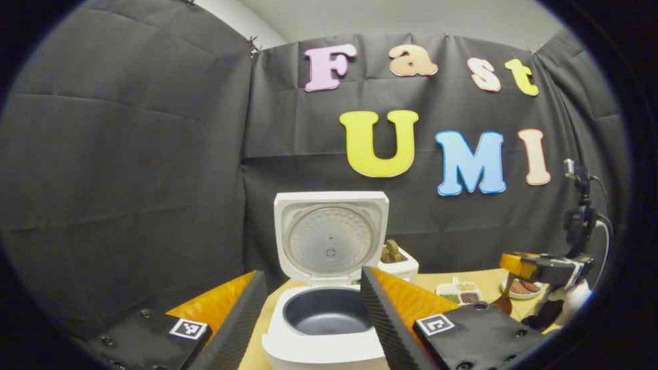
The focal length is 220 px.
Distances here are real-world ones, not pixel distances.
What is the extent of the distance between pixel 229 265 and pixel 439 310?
107.4 centimetres

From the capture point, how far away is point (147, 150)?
57.1 centimetres

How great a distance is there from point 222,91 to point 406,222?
118.5cm

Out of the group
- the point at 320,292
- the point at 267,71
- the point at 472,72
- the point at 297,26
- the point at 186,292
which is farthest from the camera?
the point at 297,26

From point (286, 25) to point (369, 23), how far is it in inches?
47.34

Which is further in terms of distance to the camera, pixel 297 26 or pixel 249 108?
pixel 297 26

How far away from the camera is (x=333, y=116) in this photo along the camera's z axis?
3.359 ft

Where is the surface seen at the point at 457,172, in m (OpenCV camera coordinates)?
(0.590, -0.058, 0.856)

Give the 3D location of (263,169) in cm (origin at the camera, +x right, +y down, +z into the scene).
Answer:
(-33.6, -9.1, 106.7)

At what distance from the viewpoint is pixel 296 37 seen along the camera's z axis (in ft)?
8.335

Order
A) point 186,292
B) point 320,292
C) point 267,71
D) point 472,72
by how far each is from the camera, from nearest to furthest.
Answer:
point 320,292, point 186,292, point 472,72, point 267,71

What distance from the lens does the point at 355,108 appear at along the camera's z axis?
3.290 feet

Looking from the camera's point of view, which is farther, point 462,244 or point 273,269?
point 273,269

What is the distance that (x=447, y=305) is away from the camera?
0.087 m

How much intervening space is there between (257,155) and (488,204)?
1203mm

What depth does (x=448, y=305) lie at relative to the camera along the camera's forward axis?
0.087 metres

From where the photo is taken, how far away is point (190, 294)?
2.214 feet

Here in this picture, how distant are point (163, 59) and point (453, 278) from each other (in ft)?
5.332

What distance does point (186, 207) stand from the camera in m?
0.743

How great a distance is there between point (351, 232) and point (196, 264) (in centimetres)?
72.8

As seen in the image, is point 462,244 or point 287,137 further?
point 287,137

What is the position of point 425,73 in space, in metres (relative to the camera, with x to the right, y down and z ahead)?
(0.535, -0.665, 0.917)

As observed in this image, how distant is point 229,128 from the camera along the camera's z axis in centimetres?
99.6
